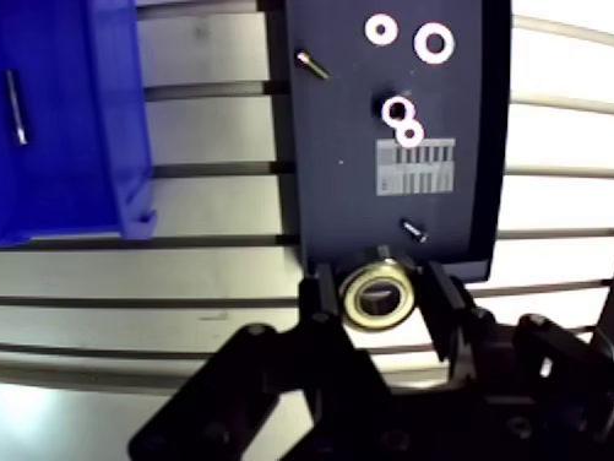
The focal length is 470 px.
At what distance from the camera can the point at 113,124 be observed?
8.05 inches

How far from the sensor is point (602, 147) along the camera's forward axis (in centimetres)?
29.3

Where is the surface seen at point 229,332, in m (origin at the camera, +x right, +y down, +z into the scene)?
(-0.057, 0.076, 0.342)

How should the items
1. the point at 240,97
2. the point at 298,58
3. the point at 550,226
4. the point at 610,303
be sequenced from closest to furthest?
the point at 298,58 < the point at 240,97 < the point at 550,226 < the point at 610,303

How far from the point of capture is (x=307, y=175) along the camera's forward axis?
0.285 meters

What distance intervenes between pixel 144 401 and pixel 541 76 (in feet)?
1.266

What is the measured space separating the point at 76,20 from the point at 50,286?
19.4 cm

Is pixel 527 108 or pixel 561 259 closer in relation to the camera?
pixel 527 108

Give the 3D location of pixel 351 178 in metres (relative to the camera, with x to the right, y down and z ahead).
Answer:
(0.027, -0.032, 0.287)

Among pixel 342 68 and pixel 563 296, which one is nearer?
pixel 342 68

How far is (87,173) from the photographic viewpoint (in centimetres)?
27.6

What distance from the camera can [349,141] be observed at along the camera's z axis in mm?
277

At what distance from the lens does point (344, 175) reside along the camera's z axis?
0.286 metres

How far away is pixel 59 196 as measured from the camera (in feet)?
0.898

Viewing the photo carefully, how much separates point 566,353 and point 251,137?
0.216m

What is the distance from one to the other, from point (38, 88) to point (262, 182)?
157 mm

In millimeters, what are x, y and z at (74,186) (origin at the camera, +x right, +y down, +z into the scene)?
(-150, -28, 277)

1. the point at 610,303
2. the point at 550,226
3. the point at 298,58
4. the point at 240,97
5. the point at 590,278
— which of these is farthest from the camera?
the point at 610,303

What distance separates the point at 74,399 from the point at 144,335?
0.334 feet

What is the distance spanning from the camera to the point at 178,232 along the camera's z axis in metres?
0.303

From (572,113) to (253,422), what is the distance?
11.39 inches

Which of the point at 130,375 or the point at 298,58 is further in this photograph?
the point at 130,375

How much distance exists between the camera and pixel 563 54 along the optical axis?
263 mm
